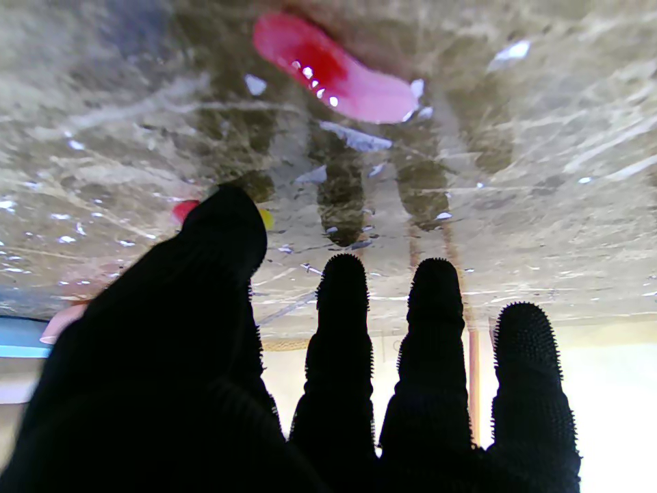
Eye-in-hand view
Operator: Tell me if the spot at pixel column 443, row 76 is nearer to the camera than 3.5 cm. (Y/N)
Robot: N
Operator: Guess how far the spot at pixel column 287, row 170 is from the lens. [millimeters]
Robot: about 102 mm
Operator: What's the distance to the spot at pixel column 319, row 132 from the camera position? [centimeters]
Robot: about 8.7 cm
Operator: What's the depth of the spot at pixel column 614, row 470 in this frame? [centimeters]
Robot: about 39.0 cm
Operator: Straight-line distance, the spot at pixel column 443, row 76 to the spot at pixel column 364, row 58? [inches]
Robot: about 0.6 in
